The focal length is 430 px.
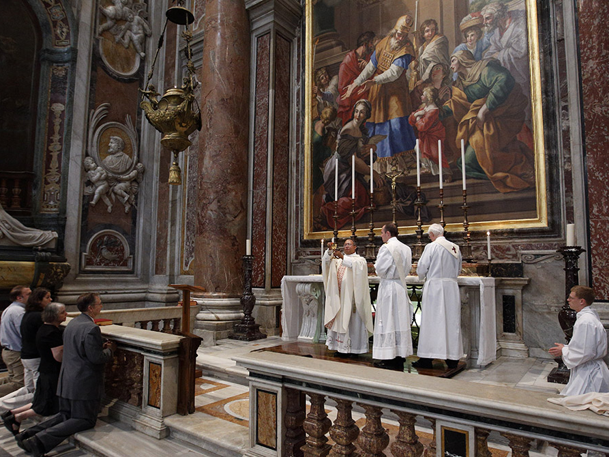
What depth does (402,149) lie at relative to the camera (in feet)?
23.7

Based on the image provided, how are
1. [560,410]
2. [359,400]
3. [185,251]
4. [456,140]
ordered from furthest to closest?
[185,251] → [456,140] → [359,400] → [560,410]

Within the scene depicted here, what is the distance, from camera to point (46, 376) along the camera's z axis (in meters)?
4.01

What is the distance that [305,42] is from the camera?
8.77 metres

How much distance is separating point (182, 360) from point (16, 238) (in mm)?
5123

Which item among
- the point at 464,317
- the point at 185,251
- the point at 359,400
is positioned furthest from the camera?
the point at 185,251

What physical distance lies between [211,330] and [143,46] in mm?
6894

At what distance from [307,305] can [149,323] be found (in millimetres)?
2490

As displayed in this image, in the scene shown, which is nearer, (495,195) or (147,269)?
(495,195)

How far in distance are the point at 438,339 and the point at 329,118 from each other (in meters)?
4.83

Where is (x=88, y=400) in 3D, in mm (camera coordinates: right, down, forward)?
(-1872, 1491, 3731)

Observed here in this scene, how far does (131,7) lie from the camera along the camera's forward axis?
978cm

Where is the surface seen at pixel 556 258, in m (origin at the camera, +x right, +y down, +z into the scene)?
(3.34, 0.39, 5.69)

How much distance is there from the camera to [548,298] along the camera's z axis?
5.69m

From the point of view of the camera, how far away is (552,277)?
18.7 ft

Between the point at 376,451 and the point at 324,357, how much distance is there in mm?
3148

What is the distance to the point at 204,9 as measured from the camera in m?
9.72

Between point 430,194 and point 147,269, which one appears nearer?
point 430,194

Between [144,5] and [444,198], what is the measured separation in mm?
8272

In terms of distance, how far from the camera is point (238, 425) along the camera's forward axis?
3.72 metres

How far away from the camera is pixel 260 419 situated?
112 inches

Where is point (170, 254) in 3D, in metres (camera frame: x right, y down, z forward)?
(-3.04, 0.59, 9.75)

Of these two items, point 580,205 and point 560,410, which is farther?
point 580,205
